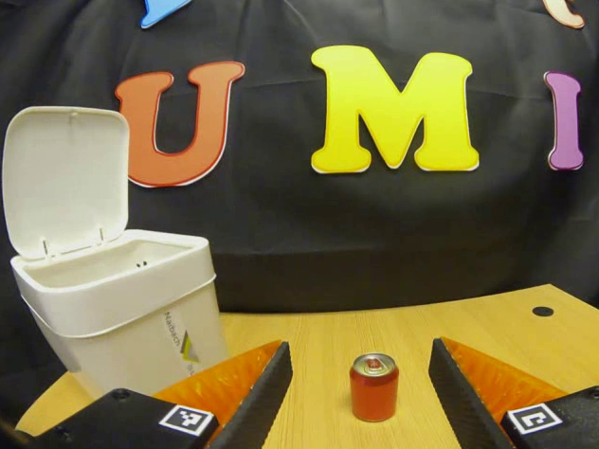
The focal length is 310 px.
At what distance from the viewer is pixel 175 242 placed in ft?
1.158

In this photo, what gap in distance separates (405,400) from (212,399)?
14.39 inches

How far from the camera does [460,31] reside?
48.5 cm

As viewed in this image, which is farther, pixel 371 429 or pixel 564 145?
pixel 564 145

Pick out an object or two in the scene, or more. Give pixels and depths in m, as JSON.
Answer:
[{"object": "wooden table", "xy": [597, 365], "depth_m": 0.268}, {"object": "pop can", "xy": [372, 386], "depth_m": 0.288}, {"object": "white garbage bin", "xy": [128, 316], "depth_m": 0.214}]

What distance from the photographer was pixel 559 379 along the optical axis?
279 mm

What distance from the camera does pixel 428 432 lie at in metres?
0.268

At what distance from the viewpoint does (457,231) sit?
0.554 metres

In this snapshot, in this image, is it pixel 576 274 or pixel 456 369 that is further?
pixel 576 274

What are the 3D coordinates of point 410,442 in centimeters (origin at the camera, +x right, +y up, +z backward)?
(11.2, -30.4, -25.8)

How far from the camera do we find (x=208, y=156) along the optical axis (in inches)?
22.83

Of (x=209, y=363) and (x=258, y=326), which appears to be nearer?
(x=209, y=363)

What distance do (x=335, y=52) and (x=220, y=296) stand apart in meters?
0.627

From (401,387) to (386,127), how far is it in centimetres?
51.7

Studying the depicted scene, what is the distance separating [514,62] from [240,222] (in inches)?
28.66

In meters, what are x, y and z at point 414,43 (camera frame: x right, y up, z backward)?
(0.219, 0.443, -0.502)

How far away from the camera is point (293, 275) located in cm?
61.3

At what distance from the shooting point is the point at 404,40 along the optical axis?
0.503 m
